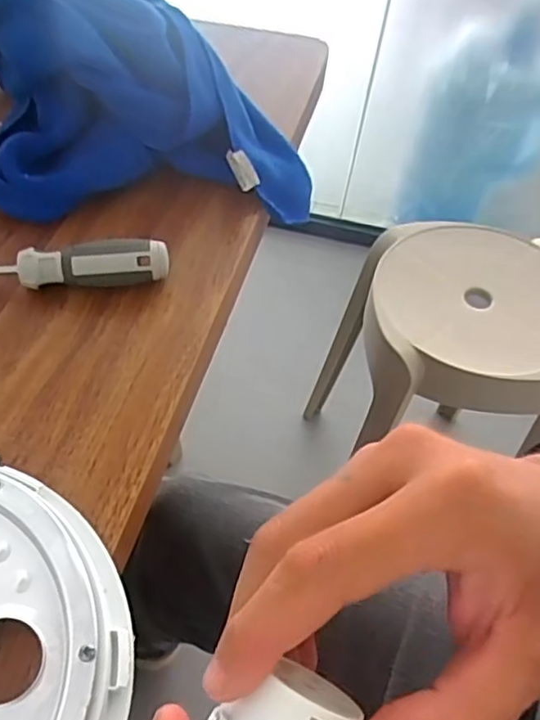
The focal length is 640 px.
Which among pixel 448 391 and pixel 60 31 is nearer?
pixel 60 31

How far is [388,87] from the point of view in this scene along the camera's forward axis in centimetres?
136.5

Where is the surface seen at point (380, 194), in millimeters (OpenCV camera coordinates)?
(251, -385, 1594)

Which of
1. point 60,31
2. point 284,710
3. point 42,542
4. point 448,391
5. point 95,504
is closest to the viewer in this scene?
point 284,710

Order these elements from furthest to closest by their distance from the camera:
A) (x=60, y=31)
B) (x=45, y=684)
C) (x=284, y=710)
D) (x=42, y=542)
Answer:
(x=60, y=31), (x=42, y=542), (x=45, y=684), (x=284, y=710)

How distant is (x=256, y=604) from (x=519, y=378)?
0.643 m

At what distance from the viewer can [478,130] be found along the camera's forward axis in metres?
1.293

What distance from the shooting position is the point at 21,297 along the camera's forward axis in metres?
0.379

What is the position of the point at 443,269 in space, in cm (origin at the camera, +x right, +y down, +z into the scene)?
(20.8, -10.7, 83.1)

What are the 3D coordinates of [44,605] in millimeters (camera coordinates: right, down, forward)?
(-94, 102, 247)

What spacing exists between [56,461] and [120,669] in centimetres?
11.0

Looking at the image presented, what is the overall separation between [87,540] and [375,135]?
1.361 m

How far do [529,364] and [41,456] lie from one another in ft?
1.985

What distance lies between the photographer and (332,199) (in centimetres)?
158.3

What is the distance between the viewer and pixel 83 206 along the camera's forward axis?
42.6cm

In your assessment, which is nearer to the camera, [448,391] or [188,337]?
[188,337]

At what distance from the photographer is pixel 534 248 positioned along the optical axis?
2.836 feet

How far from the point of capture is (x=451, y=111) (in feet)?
4.179

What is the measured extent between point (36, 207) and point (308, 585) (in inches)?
13.63

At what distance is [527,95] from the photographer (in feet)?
4.050

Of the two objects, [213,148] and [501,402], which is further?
[501,402]

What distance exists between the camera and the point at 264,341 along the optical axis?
4.242ft

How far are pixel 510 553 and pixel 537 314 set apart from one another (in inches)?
28.23
